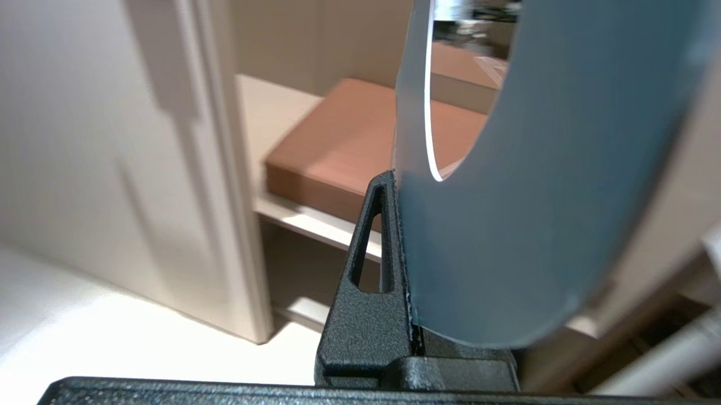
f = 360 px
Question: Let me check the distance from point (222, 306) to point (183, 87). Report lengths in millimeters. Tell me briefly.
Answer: Straight line: 591mm.

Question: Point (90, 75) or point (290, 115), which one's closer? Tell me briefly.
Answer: Going with point (90, 75).

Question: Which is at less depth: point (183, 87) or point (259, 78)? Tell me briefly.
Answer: The nearer one is point (183, 87).

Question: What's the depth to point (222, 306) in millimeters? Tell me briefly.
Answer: Point (222, 306) sits about 893mm away.

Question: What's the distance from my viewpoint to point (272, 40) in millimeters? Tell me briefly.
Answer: About 1061mm.

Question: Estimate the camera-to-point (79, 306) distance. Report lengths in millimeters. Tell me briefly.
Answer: Depth: 1025mm.

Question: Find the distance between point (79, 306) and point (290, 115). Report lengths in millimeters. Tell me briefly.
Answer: About 810mm.

